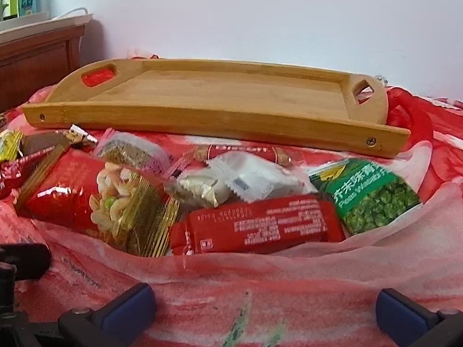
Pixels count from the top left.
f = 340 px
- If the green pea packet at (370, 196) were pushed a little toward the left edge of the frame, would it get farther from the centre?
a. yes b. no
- b.
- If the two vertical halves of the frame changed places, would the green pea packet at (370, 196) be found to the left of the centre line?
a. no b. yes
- b.
